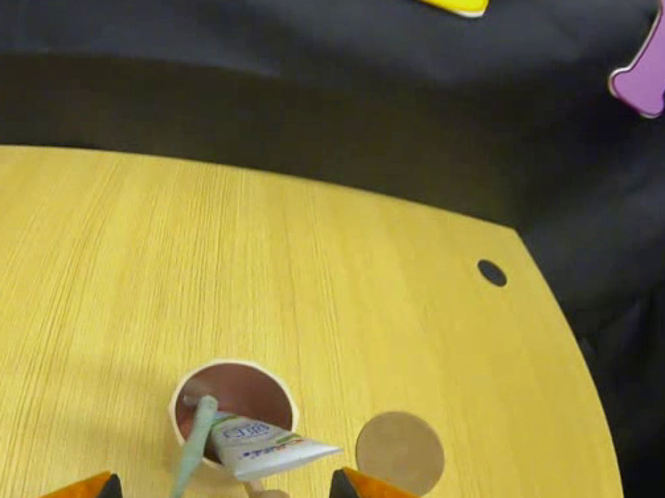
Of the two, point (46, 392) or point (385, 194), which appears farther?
point (385, 194)

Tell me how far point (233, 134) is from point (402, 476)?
0.480 m

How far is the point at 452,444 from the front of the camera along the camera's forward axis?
0.347 meters

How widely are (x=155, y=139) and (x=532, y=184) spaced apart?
55.1 cm

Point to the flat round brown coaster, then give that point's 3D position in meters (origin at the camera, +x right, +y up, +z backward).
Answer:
(399, 452), at (0.067, -0.192, -0.322)

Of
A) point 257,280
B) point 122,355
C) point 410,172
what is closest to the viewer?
point 122,355

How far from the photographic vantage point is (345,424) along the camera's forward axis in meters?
0.325

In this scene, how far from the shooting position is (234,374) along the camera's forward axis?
23.3cm

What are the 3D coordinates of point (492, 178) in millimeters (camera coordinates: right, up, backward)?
(249, 127, -614)

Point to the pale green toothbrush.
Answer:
(200, 433)

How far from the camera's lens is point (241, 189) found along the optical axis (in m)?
0.528

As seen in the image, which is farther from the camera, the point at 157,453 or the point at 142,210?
the point at 142,210

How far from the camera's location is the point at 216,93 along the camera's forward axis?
475 mm

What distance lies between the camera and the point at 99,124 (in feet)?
1.538

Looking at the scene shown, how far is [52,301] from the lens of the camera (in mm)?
310

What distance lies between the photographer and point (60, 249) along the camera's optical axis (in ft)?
1.168

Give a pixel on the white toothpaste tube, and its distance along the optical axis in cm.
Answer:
(265, 444), 15.9 cm

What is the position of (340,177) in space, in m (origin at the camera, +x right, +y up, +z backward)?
(0.014, 0.116, -0.601)

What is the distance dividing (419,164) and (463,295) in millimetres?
219

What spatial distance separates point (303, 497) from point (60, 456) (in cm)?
18.7
